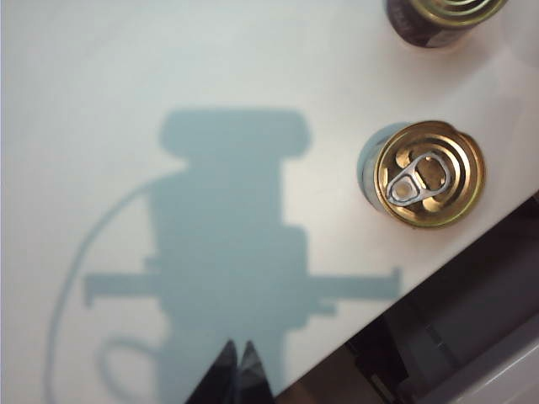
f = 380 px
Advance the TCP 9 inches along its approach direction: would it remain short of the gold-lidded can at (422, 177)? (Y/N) N.
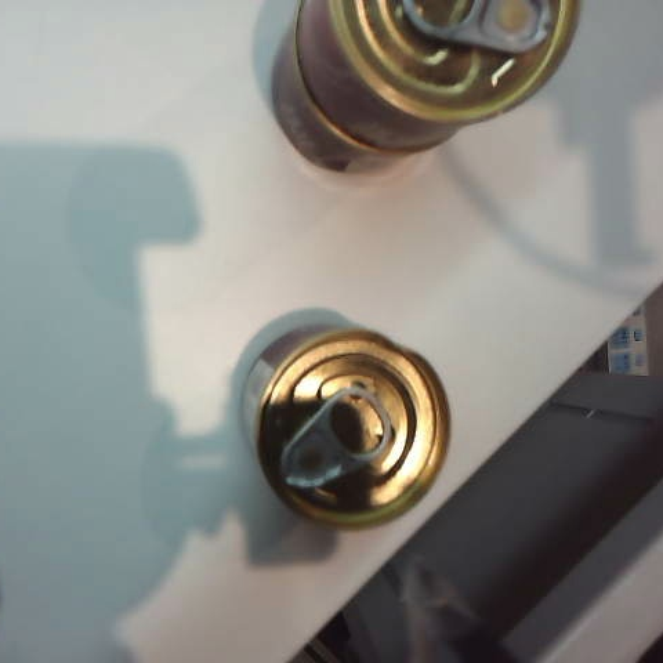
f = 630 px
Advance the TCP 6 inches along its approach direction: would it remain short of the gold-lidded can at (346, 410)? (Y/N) N.
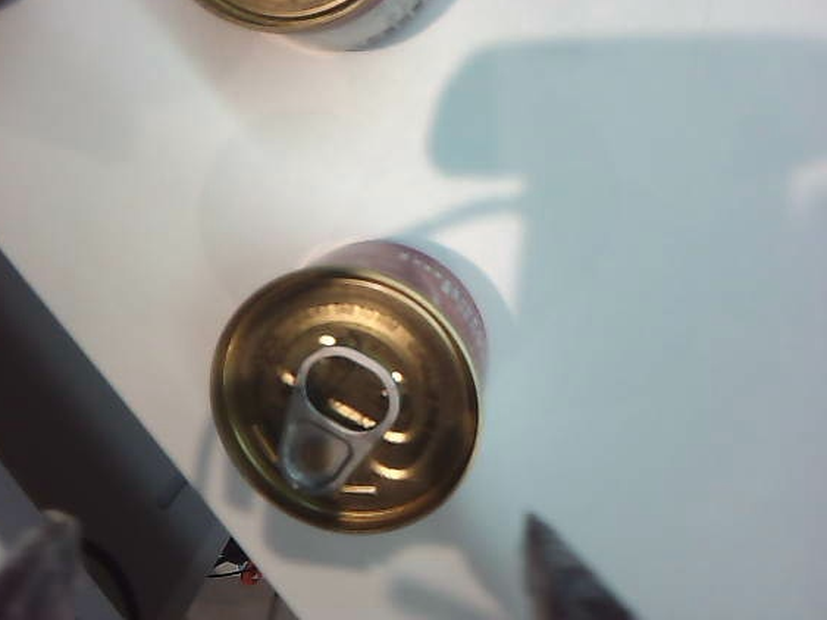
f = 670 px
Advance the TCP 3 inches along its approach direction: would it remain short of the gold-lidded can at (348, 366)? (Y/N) N.
